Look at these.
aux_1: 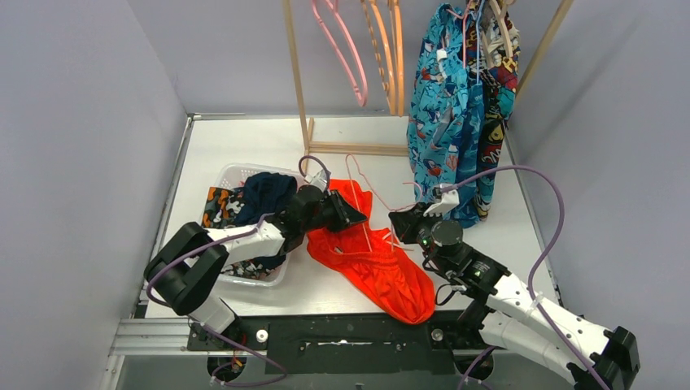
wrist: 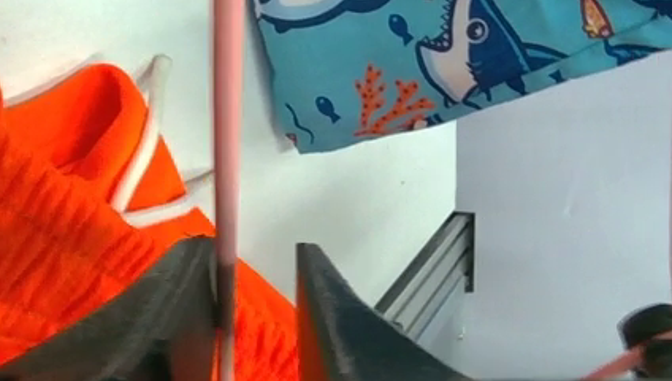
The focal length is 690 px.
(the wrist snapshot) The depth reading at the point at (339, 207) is 46.3 cm.
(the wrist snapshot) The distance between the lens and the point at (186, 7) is 29.5 cm.
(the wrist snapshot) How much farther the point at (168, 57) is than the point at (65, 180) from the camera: 10.7 cm.
